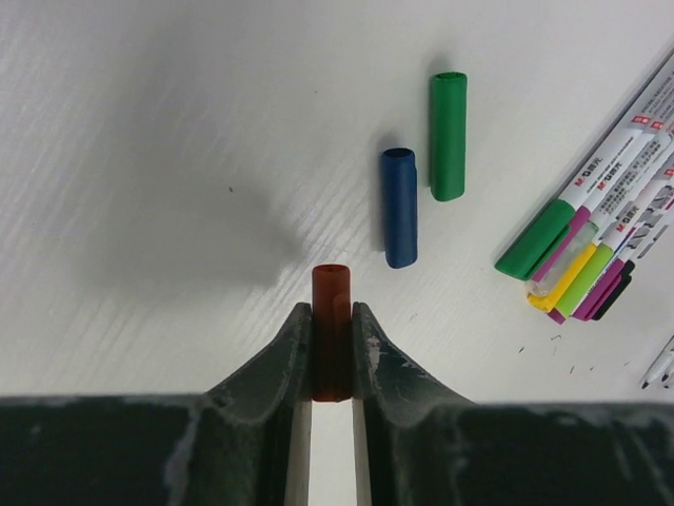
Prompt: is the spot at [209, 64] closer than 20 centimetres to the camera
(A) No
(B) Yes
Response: (B)

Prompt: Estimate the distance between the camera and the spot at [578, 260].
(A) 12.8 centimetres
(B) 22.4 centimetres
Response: (B)

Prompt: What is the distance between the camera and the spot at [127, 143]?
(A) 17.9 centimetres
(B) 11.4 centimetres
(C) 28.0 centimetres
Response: (B)

